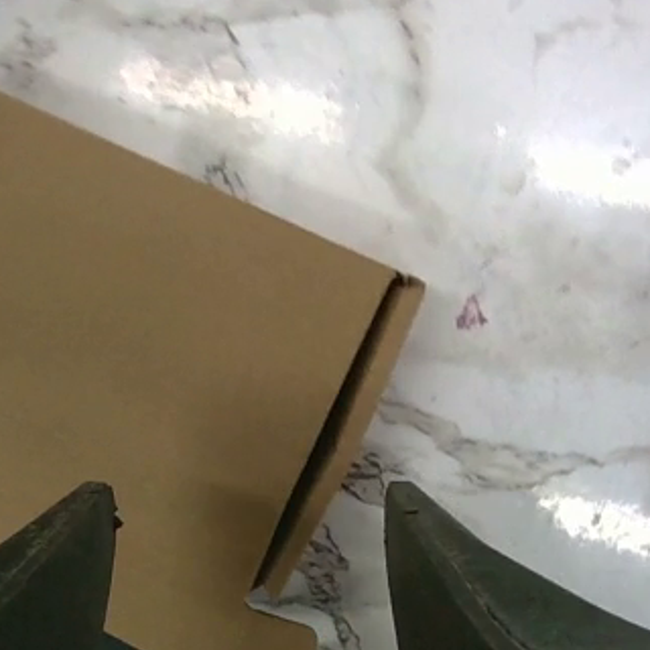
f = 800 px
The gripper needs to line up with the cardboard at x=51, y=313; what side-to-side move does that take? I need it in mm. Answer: Left: 46 millimeters.
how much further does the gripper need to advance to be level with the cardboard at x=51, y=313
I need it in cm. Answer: Approximately 5.3 centimeters.
